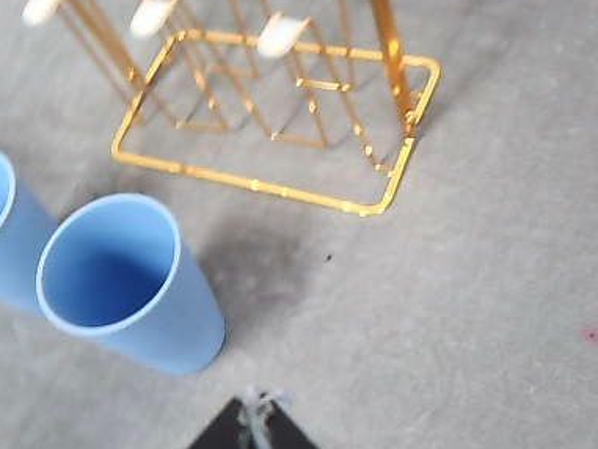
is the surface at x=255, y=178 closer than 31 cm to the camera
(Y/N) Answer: N.
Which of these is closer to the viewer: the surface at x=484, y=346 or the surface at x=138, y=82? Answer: The surface at x=484, y=346.
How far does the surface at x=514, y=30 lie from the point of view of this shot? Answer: 50.8 cm.
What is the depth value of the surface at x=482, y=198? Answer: 45.0 cm.
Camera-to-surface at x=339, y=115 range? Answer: 51.2 cm.
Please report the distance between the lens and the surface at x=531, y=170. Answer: 45.2 cm.
